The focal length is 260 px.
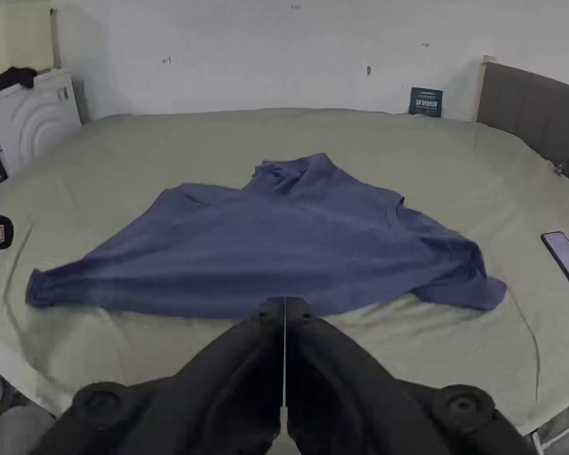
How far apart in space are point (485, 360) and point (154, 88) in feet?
4.999

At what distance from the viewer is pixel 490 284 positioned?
0.298m

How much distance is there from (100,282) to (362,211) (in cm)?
43.1

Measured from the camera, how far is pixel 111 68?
1010 mm

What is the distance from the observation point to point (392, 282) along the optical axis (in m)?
0.321

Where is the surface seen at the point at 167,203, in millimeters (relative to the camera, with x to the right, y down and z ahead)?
(-224, -40, 461)

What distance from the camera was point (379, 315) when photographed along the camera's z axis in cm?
29.1

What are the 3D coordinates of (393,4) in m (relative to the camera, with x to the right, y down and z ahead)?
(0.484, -0.947, 0.761)

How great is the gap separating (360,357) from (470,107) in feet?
4.809

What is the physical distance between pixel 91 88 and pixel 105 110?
0.174 metres

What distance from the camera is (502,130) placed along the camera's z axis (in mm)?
754

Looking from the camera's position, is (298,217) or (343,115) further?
(343,115)

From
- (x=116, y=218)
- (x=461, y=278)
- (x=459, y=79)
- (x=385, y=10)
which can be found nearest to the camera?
(x=461, y=278)

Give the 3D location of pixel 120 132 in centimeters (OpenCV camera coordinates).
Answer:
(-67.0, -36.0, 86.4)

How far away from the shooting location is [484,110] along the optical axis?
2.868ft

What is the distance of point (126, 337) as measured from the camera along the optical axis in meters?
0.261

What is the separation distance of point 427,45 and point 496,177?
2.586ft

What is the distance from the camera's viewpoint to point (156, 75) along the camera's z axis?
104.1 centimetres

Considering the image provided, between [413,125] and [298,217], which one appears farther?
[413,125]

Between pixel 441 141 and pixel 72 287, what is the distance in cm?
98.7

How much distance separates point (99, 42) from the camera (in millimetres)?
910

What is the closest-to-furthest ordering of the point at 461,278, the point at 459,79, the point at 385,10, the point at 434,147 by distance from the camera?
the point at 461,278, the point at 434,147, the point at 385,10, the point at 459,79

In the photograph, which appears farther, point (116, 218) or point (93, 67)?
point (93, 67)
